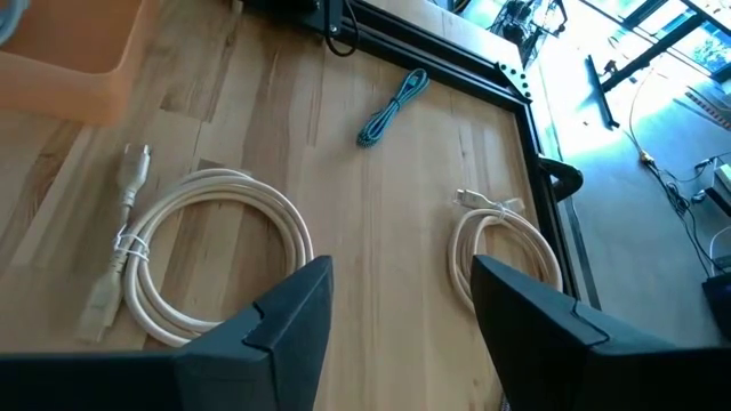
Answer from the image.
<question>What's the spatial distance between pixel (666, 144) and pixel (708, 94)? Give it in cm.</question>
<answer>169.9 cm</answer>
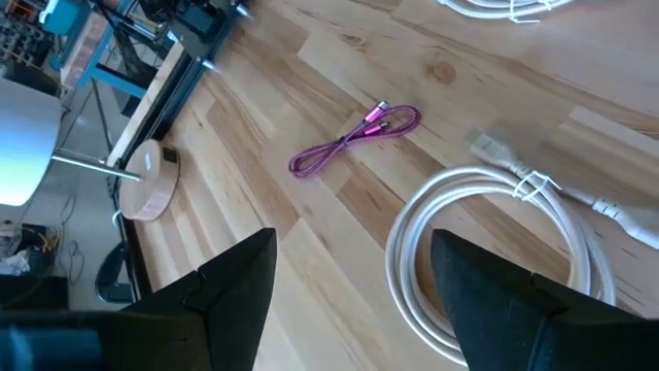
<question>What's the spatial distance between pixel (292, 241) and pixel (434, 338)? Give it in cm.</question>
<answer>17.6 cm</answer>
